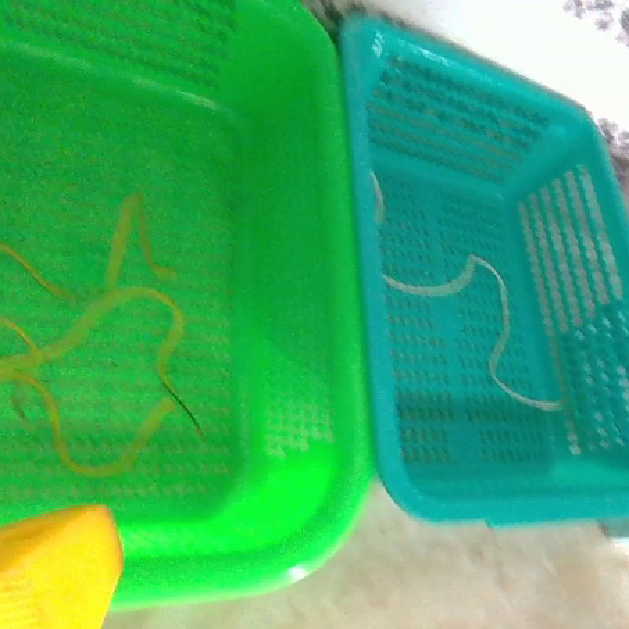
Which side of the green basket @ x=196, y=110 do I nudge, left or right, so it ends up closer to the middle of the image?
left
Is a left pan the correct fix for the teal basket @ x=526, y=396 being off-centre?
no
